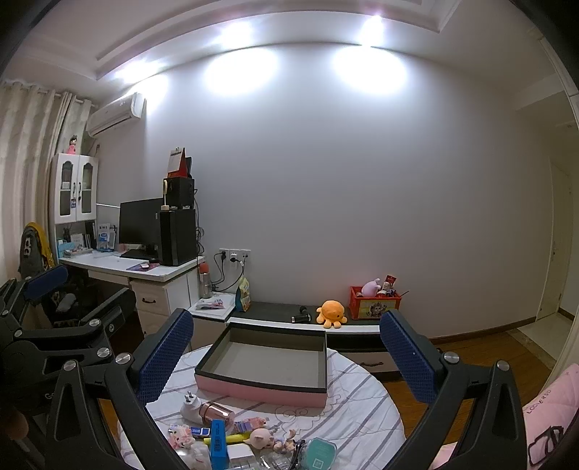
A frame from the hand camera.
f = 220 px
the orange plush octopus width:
0.5 ft
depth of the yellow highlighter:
0.9 ft
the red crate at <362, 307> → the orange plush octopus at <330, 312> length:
0.7 ft
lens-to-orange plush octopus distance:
4.2 ft
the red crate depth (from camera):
4.3 ft
